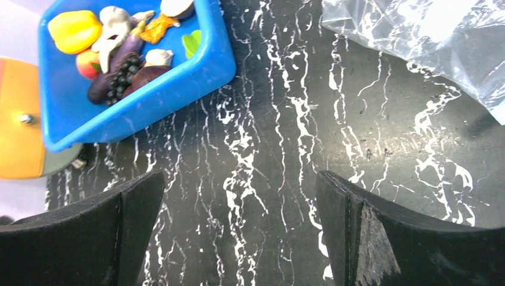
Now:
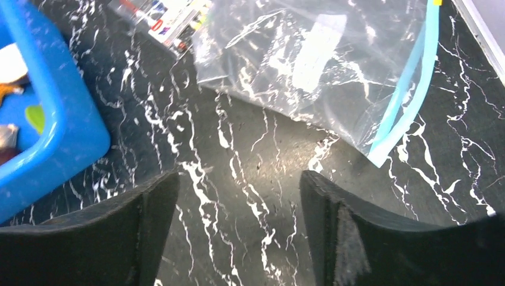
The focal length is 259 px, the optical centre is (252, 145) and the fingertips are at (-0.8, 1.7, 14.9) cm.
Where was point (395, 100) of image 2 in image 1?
out of view
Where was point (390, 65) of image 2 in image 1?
out of view
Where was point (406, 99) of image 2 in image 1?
out of view
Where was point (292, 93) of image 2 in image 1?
[416, 41]
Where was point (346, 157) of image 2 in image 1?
[463, 116]
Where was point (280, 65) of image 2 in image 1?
[410, 12]
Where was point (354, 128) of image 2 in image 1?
[483, 80]
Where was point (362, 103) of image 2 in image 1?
[502, 53]
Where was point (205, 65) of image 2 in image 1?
[332, 4]
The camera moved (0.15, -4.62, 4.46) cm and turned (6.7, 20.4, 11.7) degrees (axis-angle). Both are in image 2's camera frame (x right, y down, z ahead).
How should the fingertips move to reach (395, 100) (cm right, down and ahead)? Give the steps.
Same point in image 1: out of view, so can't triangulate
Estimated depth: about 27.1 cm
Right of the camera = (x - centre x) * depth / focal length = (395 - 252) * 27.1 / 259 = 15.0 cm
Down from the camera = (y - centre y) * depth / focal length = (100 - 145) * 27.1 / 259 = -4.7 cm
From the fingertips = (right, down, depth) - fingertips = (15.0, -4.7, 27.1) - (-0.8, 1.7, 14.9) = (15.8, -6.4, 12.2) cm
Between the fingers? no
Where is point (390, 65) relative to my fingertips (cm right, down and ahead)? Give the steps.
Same point in image 1: out of view, so can't triangulate
Estimated depth: about 30.4 cm
Right of the camera: about 16.3 cm
Down from the camera: about -9.5 cm
From the fingertips = (right, down, depth) - fingertips = (16.3, -9.5, 30.4) - (-0.8, 1.7, 14.9) = (17.1, -11.2, 15.5) cm
Between the fingers? no
